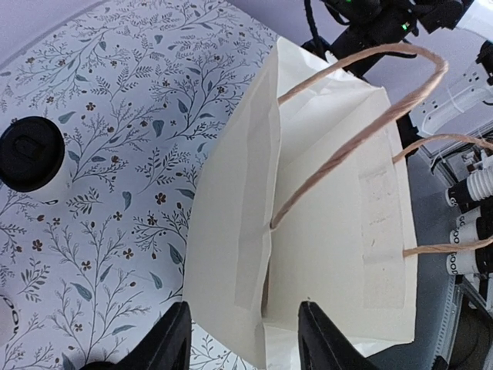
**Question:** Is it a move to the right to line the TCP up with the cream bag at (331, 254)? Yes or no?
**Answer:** yes

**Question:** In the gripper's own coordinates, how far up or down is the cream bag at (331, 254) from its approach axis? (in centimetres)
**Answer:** Go 7.4 cm down.

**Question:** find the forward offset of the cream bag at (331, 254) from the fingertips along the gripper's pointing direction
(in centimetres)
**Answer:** Around 11.6 cm to go.

